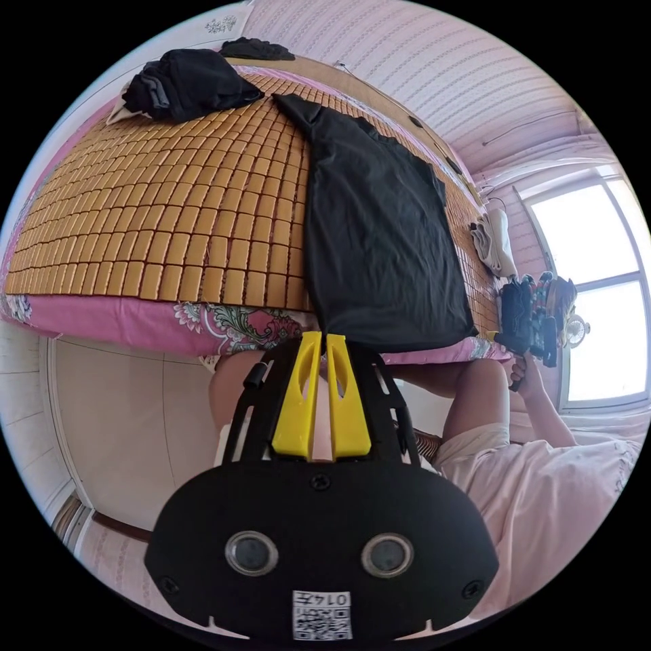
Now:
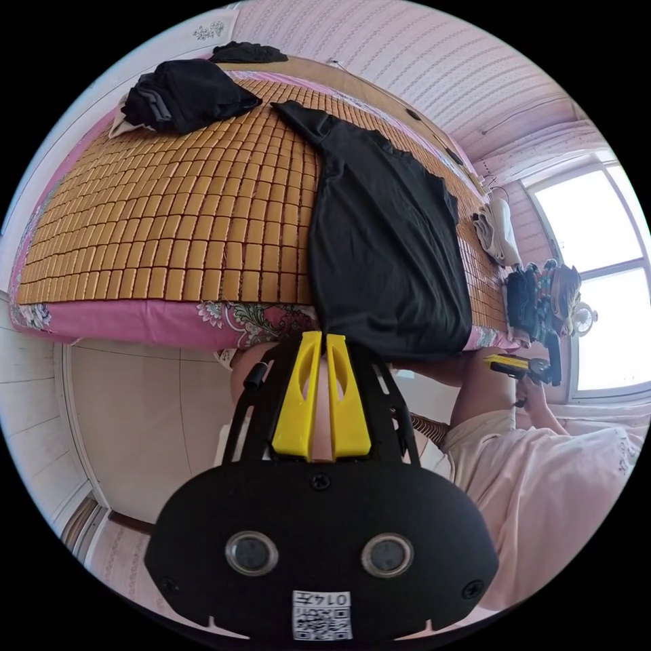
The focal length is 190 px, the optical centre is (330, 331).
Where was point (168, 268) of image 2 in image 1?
[145, 262]
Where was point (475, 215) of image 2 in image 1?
[473, 225]
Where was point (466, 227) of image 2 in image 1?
[464, 236]
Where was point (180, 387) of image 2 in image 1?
[162, 390]
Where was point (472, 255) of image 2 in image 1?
[469, 265]
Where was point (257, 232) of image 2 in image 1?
[245, 227]
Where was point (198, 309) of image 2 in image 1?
[175, 310]
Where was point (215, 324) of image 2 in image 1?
[193, 328]
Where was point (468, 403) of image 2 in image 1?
[462, 416]
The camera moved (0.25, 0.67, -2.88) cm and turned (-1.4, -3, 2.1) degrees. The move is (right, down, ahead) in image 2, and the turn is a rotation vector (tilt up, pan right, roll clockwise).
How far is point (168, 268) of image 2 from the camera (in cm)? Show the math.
Same point in image 1: (145, 262)
Lens distortion: too large to triangulate
Depth ≈ 19.1 cm
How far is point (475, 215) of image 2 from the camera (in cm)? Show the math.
Same point in image 1: (473, 225)
Lens distortion: too large to triangulate
Depth ≈ 65.3 cm
